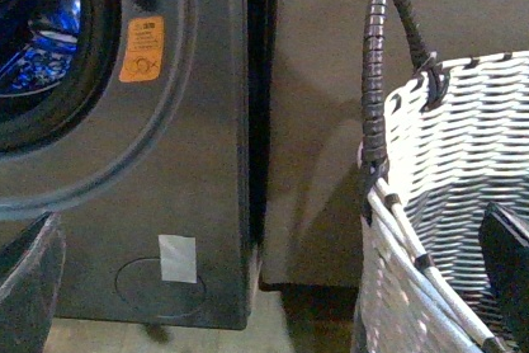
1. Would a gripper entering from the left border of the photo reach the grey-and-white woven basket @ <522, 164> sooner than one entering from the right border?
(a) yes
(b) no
b
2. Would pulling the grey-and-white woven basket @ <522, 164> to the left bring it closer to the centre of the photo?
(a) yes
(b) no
a
